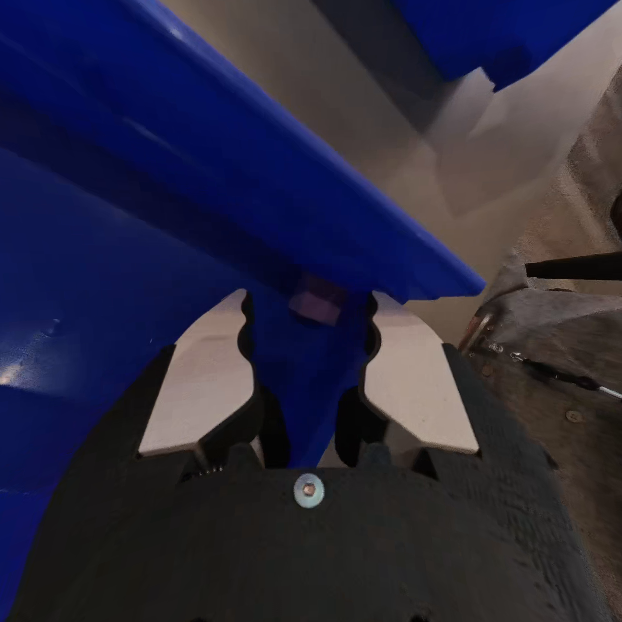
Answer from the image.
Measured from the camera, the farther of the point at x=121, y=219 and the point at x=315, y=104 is the point at x=315, y=104.
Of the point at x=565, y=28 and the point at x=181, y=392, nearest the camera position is the point at x=181, y=392.
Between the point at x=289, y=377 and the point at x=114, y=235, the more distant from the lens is the point at x=289, y=377.
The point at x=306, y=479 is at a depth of 52 mm.
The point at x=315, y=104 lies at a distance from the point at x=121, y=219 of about 129 mm.
